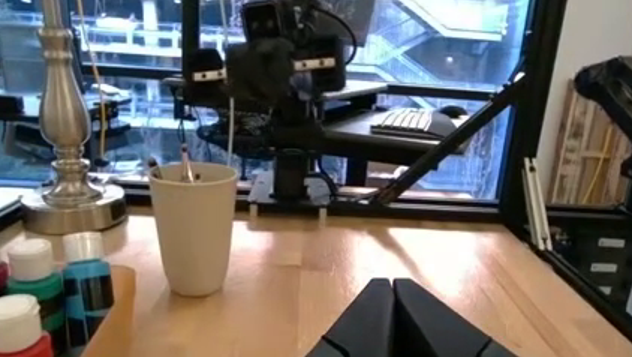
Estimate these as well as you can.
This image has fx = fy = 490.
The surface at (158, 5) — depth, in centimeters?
About 332.8 cm from the camera.
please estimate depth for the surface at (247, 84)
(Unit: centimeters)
It's roughly 53.0 cm from the lens.
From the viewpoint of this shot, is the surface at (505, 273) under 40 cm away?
no
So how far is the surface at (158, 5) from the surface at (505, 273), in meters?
Just about 3.267 m.
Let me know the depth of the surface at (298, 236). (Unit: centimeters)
Approximately 67.2 cm.
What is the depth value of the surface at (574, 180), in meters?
About 3.498 m.
